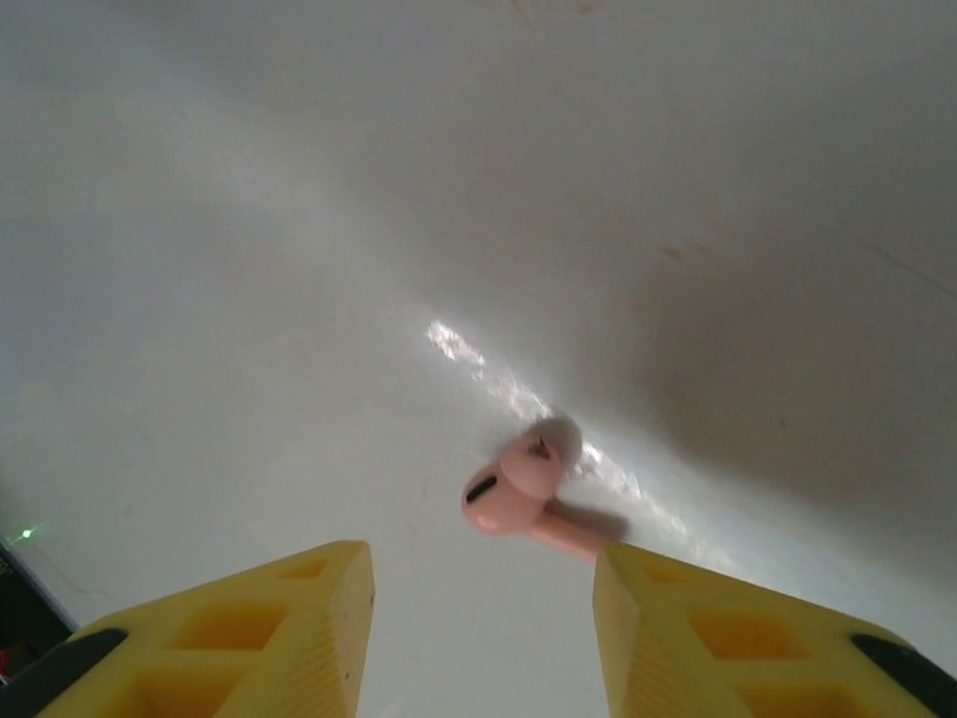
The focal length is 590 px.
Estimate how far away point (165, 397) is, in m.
0.179
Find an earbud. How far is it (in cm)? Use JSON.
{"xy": [506, 497], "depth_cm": 11.6}
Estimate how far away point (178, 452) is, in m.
0.184
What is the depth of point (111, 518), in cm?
21.8
